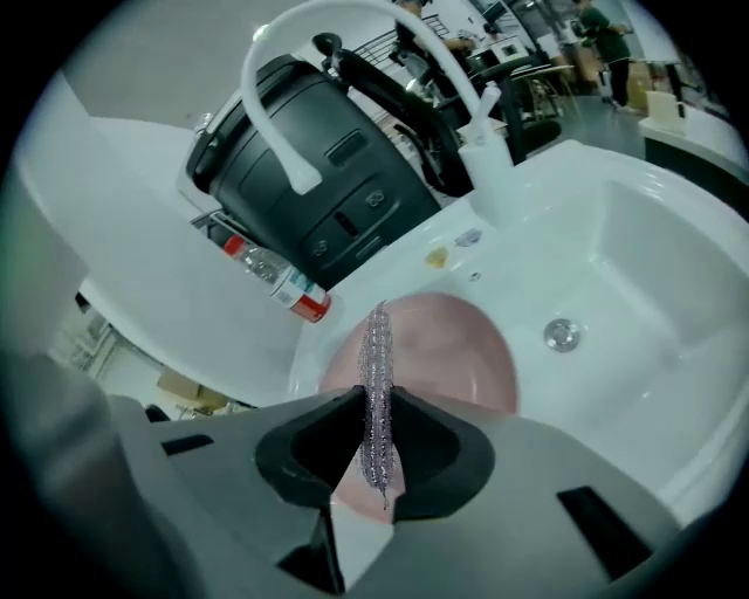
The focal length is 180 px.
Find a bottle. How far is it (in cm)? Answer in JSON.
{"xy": [308, 300], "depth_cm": 28.4}
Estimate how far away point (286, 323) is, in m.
0.410
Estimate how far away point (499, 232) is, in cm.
21.0
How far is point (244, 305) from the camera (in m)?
0.334
